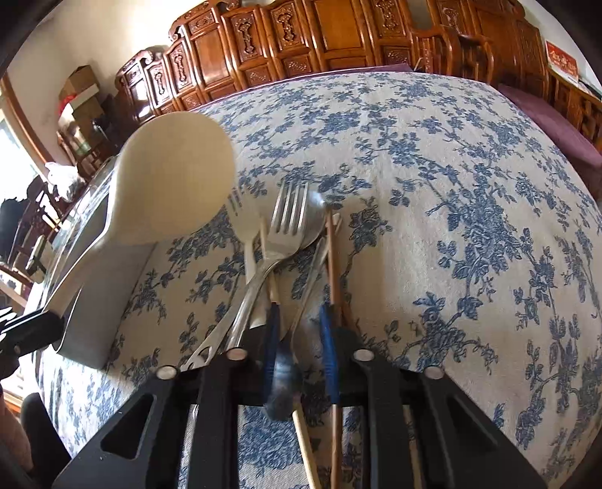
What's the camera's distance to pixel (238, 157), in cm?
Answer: About 26.6 cm.
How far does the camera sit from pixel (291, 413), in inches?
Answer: About 3.8 in.
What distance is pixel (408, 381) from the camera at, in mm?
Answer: About 69 mm from the camera.
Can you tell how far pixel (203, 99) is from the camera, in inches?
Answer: It's about 42.6 in away.
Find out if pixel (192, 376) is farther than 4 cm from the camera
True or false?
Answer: True.
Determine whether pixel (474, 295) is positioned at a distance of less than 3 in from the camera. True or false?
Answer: False.
